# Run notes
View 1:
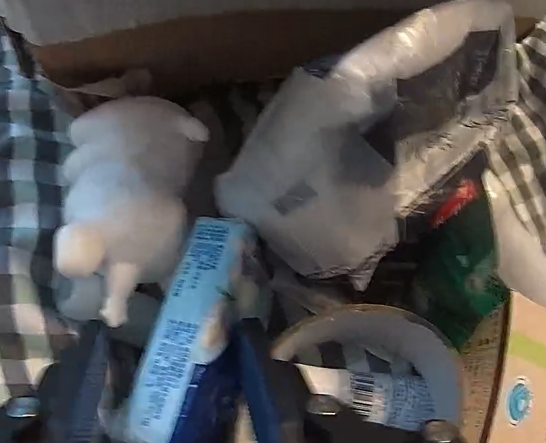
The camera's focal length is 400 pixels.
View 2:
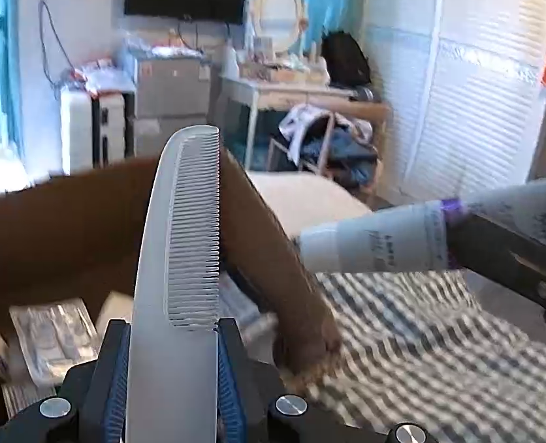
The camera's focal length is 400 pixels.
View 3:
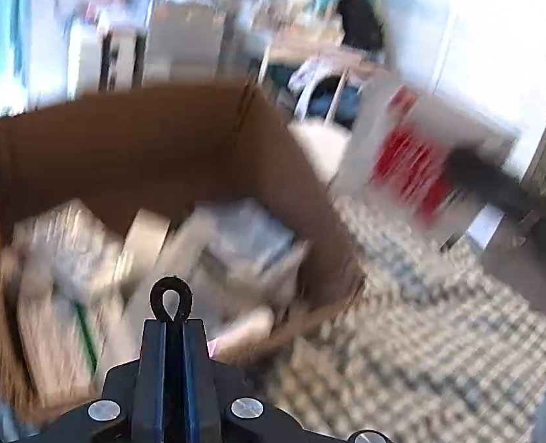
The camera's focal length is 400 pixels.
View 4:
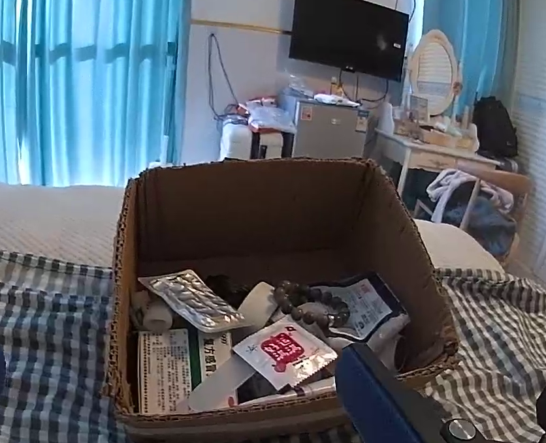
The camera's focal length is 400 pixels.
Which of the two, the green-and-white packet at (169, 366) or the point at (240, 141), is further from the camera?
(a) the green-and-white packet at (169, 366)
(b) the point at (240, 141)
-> (b) the point at (240, 141)
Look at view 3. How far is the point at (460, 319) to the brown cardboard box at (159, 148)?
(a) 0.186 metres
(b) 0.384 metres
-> (b) 0.384 metres
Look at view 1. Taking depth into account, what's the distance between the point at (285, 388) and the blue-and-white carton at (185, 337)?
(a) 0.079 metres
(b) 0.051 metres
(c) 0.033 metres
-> (c) 0.033 metres
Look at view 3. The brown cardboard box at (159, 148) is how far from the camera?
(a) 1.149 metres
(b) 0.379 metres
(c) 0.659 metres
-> (b) 0.379 metres
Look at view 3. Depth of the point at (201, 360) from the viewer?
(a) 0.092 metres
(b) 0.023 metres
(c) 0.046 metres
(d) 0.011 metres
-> (a) 0.092 metres
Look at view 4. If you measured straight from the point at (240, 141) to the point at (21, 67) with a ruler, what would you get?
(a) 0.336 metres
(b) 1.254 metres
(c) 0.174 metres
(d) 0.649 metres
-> (b) 1.254 metres
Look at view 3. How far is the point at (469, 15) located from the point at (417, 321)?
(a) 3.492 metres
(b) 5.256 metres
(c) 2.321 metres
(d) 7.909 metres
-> (c) 2.321 metres
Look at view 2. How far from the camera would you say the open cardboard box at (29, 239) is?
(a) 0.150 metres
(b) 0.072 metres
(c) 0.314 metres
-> (c) 0.314 metres
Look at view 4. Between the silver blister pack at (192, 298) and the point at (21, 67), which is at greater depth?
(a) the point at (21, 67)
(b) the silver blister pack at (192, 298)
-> (a) the point at (21, 67)
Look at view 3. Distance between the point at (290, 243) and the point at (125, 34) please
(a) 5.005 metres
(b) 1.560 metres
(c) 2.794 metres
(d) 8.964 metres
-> (b) 1.560 metres
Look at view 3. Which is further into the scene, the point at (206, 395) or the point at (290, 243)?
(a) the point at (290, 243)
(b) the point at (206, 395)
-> (a) the point at (290, 243)
